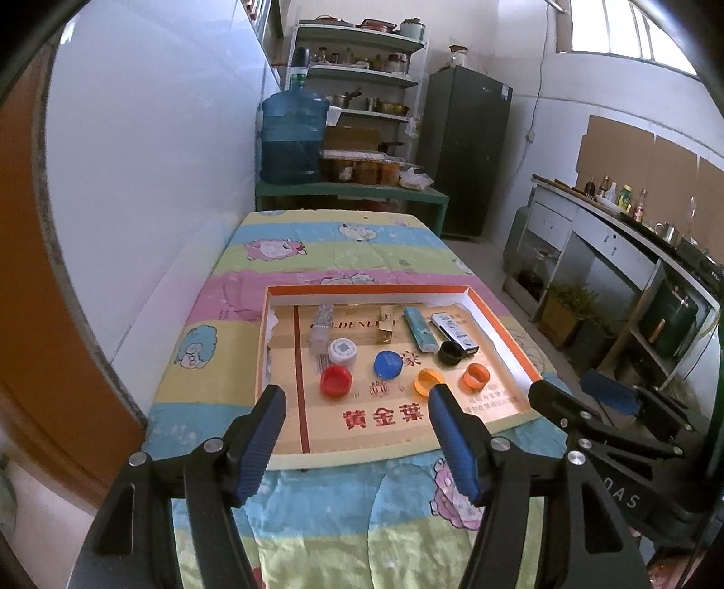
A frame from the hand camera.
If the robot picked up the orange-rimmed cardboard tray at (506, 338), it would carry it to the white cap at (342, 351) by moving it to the left in the frame.
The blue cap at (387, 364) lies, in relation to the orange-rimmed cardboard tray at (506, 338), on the left side of it in the image.
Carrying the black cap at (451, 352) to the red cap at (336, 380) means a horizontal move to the left in the frame.
